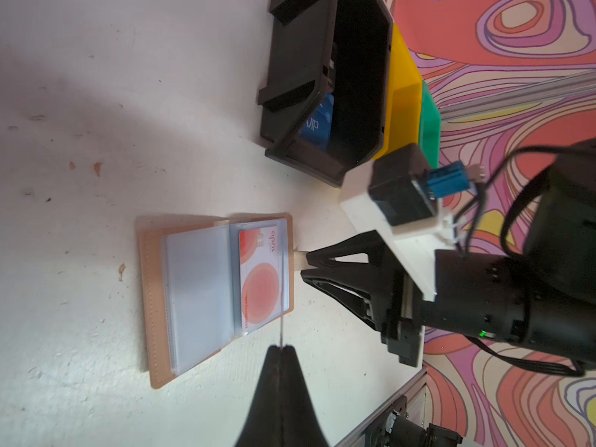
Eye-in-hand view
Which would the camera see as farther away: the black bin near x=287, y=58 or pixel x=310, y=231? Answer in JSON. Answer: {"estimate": "pixel x=310, y=231"}
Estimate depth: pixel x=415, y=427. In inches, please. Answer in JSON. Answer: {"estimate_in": 19.5}
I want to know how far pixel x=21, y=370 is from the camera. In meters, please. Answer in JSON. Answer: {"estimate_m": 0.123}
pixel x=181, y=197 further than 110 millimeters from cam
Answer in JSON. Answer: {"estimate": true}
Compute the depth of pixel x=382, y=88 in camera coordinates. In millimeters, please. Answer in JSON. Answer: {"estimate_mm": 277}
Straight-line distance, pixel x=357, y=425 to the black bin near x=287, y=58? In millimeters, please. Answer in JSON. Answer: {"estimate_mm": 518}
